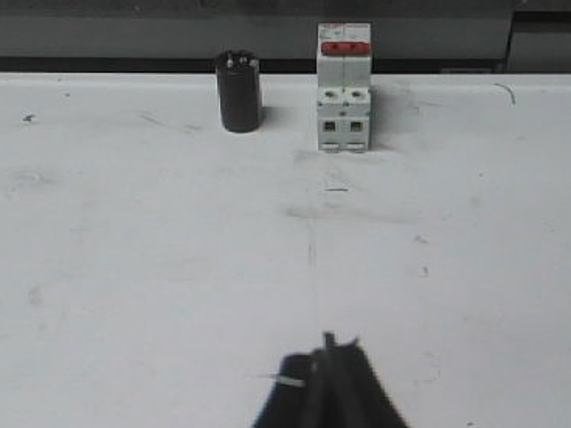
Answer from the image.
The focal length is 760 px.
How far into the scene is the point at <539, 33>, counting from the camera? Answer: 21.9 inches
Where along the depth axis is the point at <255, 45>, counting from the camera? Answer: 23.0 inches
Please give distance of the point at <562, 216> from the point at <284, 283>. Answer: 7.0 inches
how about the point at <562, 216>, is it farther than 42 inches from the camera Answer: no
